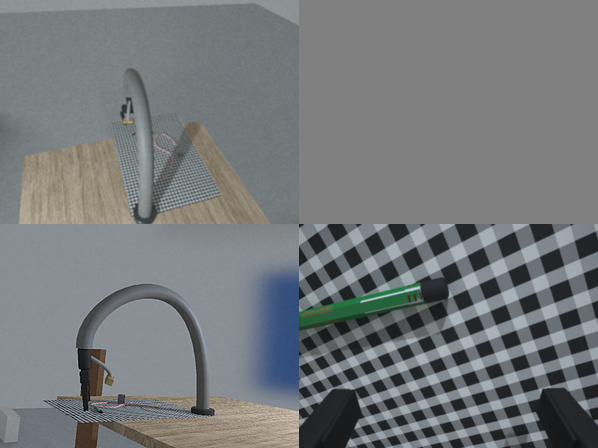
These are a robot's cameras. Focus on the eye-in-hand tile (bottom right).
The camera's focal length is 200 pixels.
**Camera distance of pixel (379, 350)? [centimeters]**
approximately 11.7cm

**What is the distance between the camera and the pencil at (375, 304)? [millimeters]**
approximately 97mm

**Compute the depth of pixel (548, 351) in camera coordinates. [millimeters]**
approximately 100mm

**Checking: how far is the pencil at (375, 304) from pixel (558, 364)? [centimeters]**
approximately 9.6cm

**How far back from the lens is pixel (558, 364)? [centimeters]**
approximately 10.2cm

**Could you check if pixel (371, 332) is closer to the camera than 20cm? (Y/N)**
Y

